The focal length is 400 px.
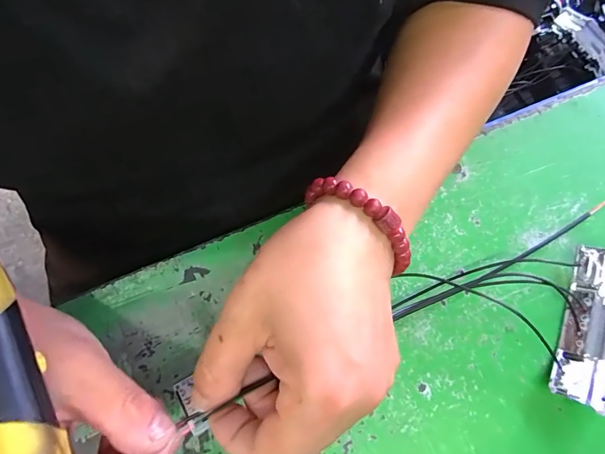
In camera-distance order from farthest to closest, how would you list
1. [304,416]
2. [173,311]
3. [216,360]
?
[173,311] → [216,360] → [304,416]

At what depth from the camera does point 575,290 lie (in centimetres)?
25.1

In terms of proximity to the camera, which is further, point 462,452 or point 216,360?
point 462,452

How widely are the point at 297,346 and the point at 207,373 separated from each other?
0.149 feet

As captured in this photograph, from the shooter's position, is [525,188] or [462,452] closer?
[462,452]

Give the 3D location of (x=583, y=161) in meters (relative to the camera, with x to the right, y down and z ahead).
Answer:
(0.209, -0.049, 0.285)

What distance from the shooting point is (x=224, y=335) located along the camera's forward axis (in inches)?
6.69

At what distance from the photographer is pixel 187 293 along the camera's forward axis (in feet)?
0.89

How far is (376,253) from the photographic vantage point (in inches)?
6.98

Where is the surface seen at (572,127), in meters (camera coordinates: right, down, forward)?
(0.207, -0.076, 0.294)

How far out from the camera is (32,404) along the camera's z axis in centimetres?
15.1

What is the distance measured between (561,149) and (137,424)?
0.32 meters

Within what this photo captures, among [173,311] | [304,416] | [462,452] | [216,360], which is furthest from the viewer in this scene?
[173,311]

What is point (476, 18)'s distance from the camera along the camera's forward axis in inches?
8.64

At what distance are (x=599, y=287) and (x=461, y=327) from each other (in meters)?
0.09

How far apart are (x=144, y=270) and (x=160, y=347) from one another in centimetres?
5.3

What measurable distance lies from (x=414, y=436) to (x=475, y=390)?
0.05 metres

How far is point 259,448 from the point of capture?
0.15 meters

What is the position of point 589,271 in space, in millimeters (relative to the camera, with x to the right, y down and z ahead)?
(185, 29, 246)

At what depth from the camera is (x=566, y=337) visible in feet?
0.79

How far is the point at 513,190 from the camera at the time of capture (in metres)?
0.28

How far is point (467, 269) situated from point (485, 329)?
4.0cm
